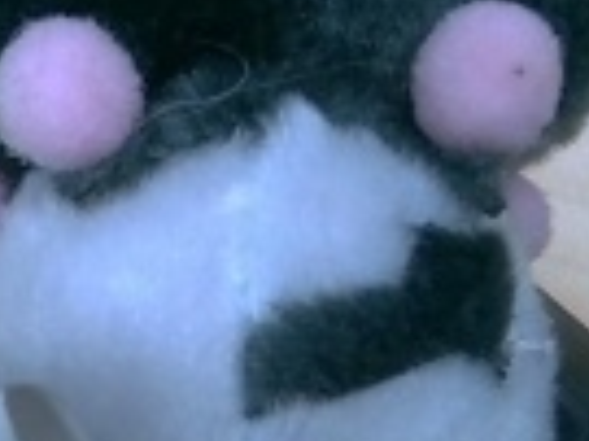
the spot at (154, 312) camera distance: 6.6cm
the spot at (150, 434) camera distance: 6.6cm
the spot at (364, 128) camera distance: 7.0cm
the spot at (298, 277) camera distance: 6.6cm
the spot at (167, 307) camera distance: 6.6cm
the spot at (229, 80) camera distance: 6.8cm
